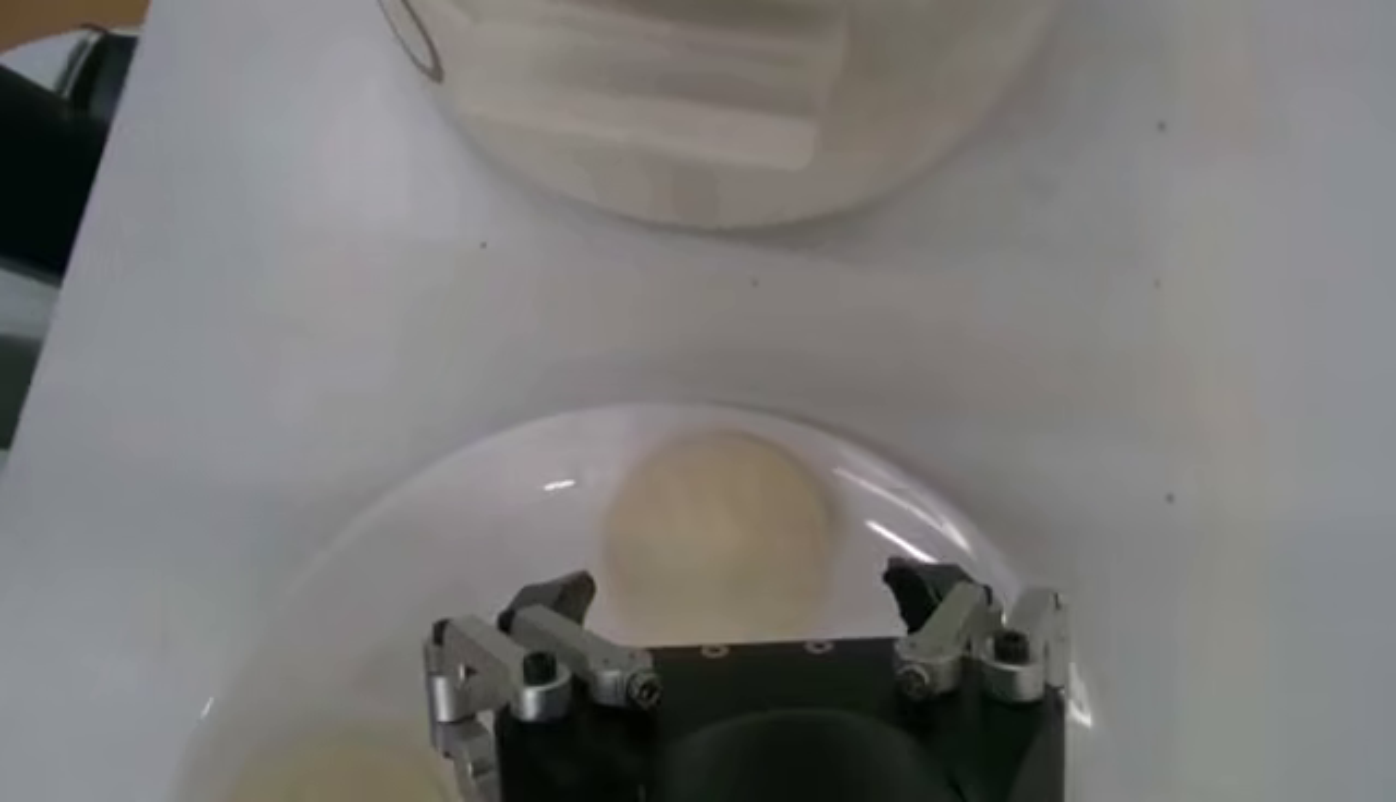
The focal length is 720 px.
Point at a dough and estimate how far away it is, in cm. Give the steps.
Pixel: (720, 521)
Edge pixels: (607, 537), (834, 537)
Span in pixels = 834 - 607 = 227 px
Actual span ≈ 8.3 cm
Depth = focal length * actual span / span in pixels = 720 * 8.3 / 227 = 26.3 cm
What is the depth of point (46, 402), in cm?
25.8
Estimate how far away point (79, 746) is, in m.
0.238
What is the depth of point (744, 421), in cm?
26.1
